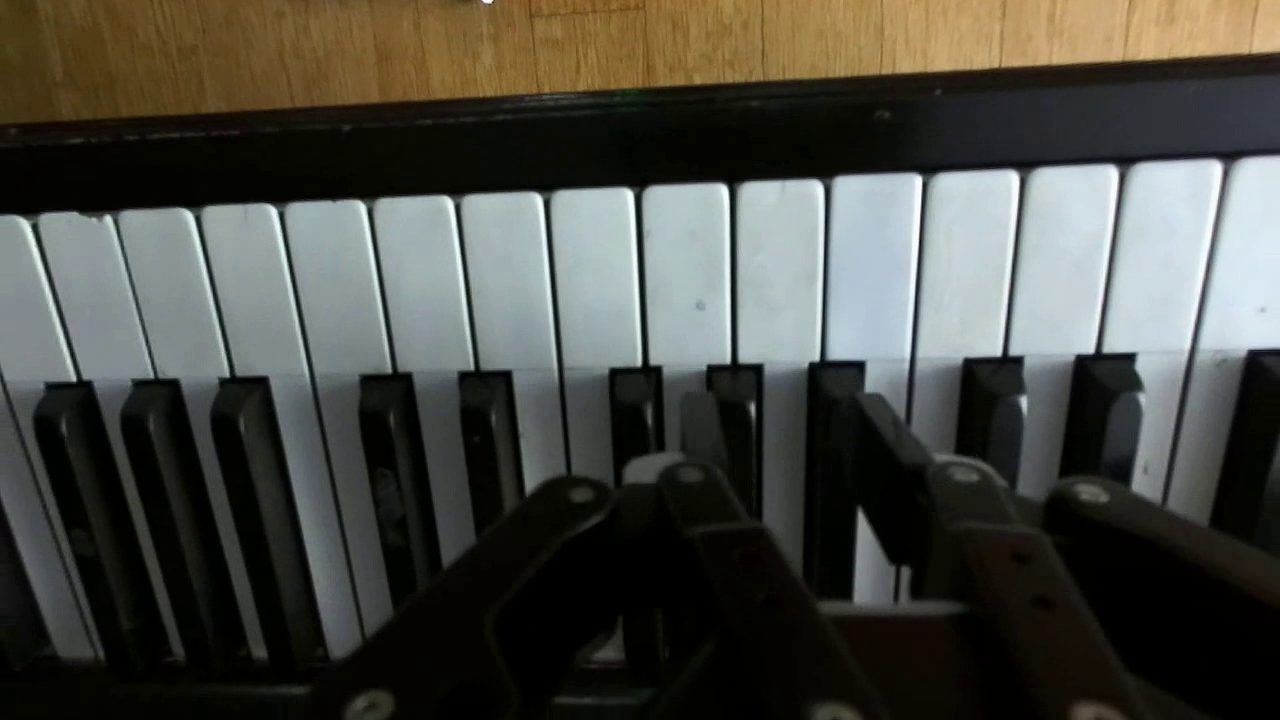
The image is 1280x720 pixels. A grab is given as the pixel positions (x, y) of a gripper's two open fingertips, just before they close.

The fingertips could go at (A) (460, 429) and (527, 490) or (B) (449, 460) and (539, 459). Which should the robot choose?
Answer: B

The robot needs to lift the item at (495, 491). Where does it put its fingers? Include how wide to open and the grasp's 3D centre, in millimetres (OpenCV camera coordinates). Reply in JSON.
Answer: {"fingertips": [[447, 366], [517, 525]], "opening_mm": 52, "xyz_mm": [-46, 24, 208]}

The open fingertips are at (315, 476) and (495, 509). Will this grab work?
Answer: No

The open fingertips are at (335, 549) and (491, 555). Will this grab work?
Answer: Yes

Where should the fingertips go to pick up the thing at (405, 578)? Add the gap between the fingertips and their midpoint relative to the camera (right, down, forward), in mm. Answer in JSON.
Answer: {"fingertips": [[331, 527], [490, 539]], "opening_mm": 48, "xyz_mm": [-70, 50, 218]}

